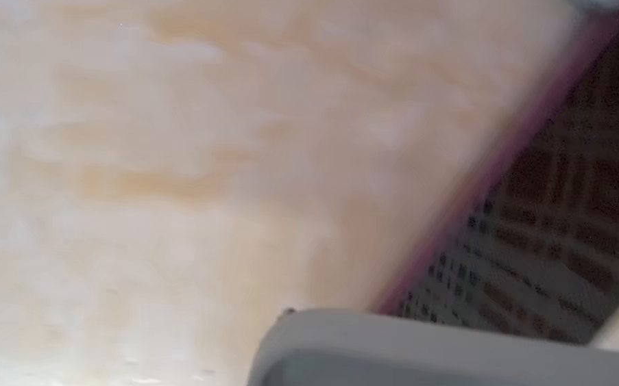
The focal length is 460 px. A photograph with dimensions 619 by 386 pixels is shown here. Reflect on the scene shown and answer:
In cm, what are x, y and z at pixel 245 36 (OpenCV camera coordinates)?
(-2.2, -4.8, 15.5)

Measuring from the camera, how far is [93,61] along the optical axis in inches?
5.77

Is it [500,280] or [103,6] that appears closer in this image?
[103,6]

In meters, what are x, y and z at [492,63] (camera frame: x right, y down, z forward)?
(0.061, -0.041, 0.172)

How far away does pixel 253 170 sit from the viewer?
16.0cm

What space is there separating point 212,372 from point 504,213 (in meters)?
0.12

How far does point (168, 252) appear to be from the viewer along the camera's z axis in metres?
0.16

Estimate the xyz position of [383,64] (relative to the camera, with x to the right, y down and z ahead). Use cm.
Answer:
(2.4, -4.0, 16.5)

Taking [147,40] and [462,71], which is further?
[462,71]

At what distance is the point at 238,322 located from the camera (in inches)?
6.49

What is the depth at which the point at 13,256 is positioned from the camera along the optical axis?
0.485 feet

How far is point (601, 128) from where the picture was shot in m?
0.17

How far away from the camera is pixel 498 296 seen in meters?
0.17

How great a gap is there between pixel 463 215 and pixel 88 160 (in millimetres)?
130

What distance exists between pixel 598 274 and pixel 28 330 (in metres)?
0.20

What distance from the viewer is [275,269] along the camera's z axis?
0.17 meters

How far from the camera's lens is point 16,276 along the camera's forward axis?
0.15 meters

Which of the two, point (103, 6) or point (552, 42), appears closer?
point (103, 6)

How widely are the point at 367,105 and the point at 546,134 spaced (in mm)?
60

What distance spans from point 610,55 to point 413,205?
0.249ft

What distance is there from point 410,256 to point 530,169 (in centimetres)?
4.7
